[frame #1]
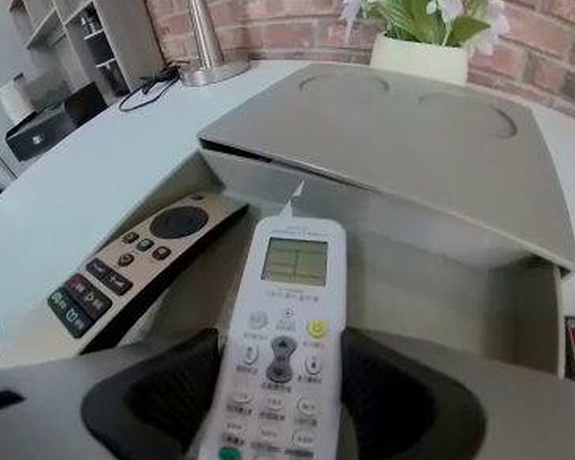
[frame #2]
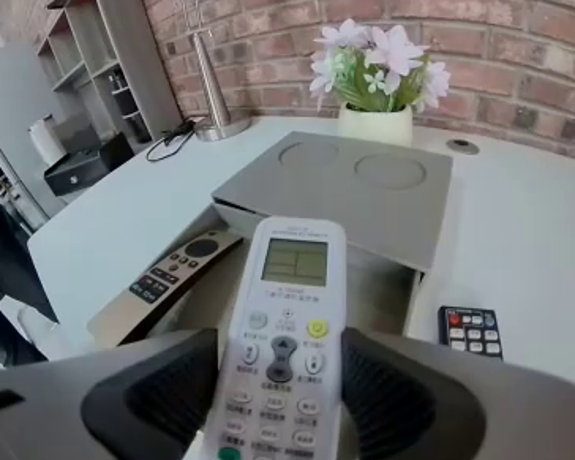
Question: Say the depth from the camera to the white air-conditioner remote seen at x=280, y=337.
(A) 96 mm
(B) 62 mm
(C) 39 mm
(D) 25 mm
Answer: (A)

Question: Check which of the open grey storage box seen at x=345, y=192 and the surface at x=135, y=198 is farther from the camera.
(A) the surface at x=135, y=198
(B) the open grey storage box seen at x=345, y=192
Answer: (A)

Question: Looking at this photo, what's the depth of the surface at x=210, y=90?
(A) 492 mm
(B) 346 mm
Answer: (A)

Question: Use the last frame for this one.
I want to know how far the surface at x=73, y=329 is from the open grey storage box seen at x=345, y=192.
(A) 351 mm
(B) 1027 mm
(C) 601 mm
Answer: (A)

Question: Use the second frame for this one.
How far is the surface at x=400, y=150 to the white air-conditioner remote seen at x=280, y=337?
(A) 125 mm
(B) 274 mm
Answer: (B)

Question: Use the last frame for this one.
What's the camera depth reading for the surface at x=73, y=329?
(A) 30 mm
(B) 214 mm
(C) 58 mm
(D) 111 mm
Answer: (B)

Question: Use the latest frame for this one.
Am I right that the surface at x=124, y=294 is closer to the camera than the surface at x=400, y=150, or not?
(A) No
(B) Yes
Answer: (B)

